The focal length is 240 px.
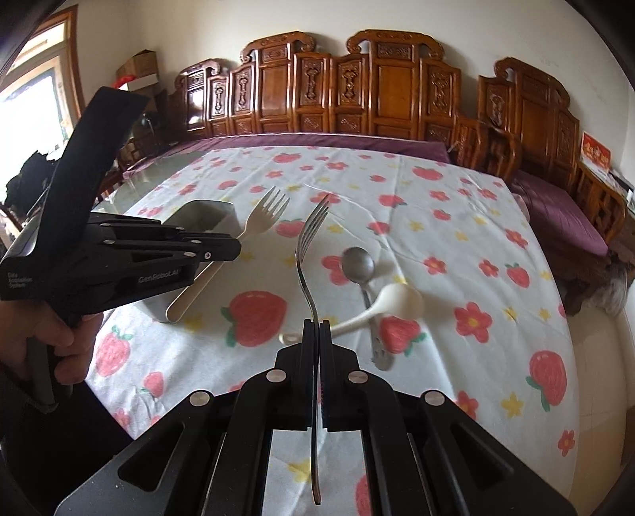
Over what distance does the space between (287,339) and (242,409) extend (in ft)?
0.64

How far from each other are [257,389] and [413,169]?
2.022 feet

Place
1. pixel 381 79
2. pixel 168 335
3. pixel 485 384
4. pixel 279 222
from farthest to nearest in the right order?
pixel 381 79
pixel 279 222
pixel 168 335
pixel 485 384

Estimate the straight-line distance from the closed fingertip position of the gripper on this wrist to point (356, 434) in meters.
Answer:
0.13

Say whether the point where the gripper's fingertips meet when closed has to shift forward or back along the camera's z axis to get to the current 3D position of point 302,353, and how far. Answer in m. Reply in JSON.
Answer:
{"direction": "back", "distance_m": 0.033}

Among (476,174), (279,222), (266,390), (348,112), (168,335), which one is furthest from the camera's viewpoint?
(348,112)

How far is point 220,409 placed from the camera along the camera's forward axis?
0.07m

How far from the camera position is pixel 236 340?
257mm

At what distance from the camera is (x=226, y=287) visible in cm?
31.3

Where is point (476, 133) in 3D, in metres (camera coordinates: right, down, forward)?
(0.515, -0.430, 0.571)

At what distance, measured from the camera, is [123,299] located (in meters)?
0.09

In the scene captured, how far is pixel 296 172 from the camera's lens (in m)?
0.56

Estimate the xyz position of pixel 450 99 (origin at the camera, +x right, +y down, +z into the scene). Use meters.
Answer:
(0.681, -0.854, 0.879)

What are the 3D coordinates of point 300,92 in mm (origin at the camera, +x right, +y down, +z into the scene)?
(-92, -1007, 1143)

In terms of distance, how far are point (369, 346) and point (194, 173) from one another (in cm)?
70.3

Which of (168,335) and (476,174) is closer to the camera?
(168,335)

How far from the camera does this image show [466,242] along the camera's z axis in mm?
346

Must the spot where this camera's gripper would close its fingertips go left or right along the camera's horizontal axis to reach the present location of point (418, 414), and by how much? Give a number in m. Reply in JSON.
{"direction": "right", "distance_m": 0.031}

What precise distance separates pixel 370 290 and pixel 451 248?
160 millimetres

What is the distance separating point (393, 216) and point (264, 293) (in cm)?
25.2

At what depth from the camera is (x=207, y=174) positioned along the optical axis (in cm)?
62.1

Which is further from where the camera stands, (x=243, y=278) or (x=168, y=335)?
(x=243, y=278)

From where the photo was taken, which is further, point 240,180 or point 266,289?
point 240,180

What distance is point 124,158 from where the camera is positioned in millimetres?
1268

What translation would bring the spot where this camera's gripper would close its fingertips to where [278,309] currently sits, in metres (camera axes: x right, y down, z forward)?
(-0.045, 0.012, 0.156)

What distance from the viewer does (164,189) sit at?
1.970 ft

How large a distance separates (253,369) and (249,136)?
56.99 inches
